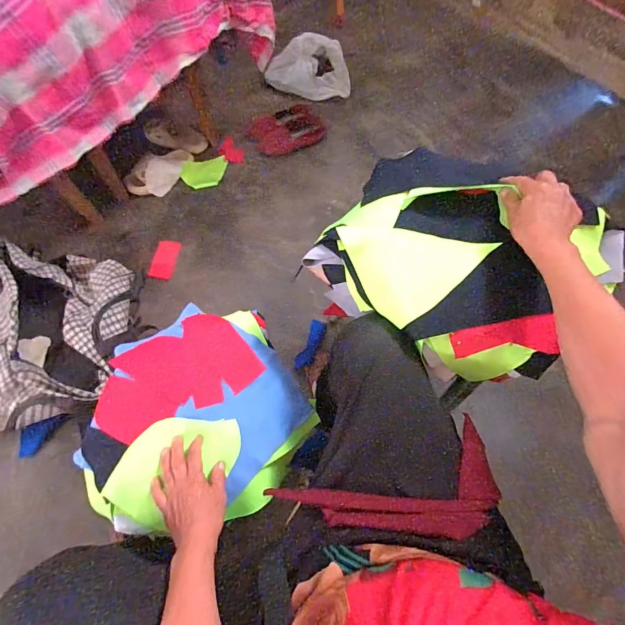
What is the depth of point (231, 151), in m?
1.278
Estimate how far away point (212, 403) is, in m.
0.575
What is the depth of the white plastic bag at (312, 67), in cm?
138.5
